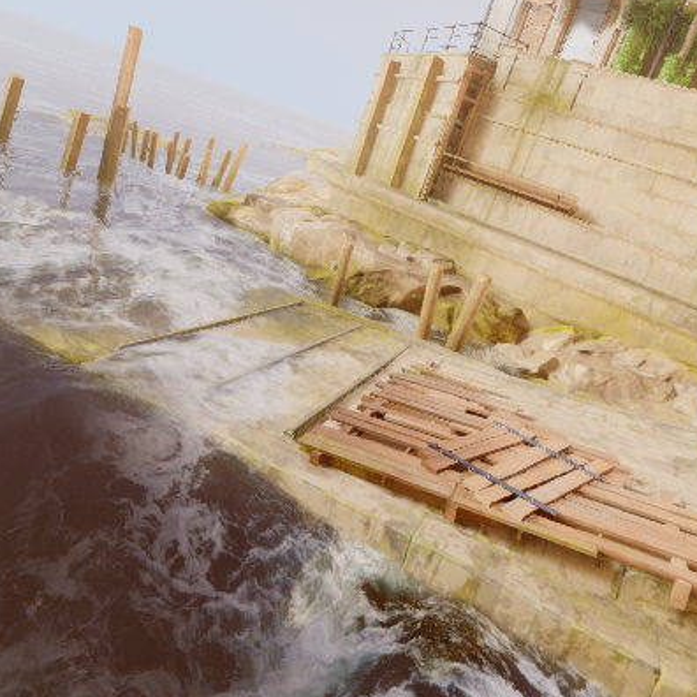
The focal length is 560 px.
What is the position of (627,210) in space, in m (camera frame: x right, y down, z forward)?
(8.39, -4.18, 16.06)

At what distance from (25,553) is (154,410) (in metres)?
2.21

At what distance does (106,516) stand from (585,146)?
15.9 m

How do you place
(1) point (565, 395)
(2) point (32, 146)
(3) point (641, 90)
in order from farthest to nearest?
(2) point (32, 146) → (3) point (641, 90) → (1) point (565, 395)

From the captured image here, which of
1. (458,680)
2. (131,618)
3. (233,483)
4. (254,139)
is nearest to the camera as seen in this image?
(131,618)

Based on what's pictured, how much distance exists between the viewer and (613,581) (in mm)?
6521

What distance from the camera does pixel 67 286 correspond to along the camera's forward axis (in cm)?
1119

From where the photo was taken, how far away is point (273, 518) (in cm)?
757

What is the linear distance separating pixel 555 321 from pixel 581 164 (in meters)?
5.16

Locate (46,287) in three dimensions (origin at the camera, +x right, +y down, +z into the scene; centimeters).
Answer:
(-563, -121, 1085)

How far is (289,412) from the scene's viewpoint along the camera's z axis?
29.2 feet

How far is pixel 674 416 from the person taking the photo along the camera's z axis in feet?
41.2

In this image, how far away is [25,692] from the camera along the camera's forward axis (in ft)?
17.3

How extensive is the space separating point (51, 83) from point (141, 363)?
181ft

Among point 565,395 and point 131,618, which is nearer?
point 131,618

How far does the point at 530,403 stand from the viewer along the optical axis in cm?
1106

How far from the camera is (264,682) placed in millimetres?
5809

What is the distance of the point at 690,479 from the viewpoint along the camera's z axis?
8.91 meters

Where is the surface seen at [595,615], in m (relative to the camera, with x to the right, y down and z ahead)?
(2.69, 2.83, 6.28)

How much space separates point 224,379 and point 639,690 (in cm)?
653

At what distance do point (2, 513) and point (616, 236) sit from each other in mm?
15973

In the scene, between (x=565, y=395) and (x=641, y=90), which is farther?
(x=641, y=90)

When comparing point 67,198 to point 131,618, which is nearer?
point 131,618
